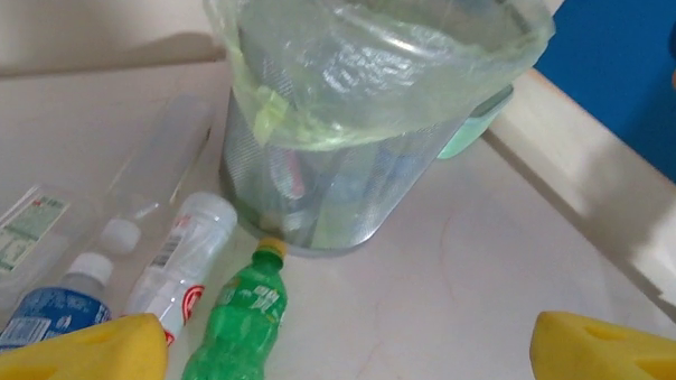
To back off from the bottle at (222, 379), should the gripper head left or right in the camera's view? -> right
Putting the blue label at (47, 313) and the bottle at (222, 379) in a lunchbox without changing their sideways order in the image, on which side does the bottle at (222, 379) end up: right or left? -> right
With image rows numbered from the top starting at zero, is the row number of the bottle at (222, 379) smaller than that of the blue label at (47, 313)? -> no
If the gripper slid straight sideways into the blue label at (47, 313), which side of the blue label at (47, 313), as the camera sees it, would take the hit, right or left? -> right
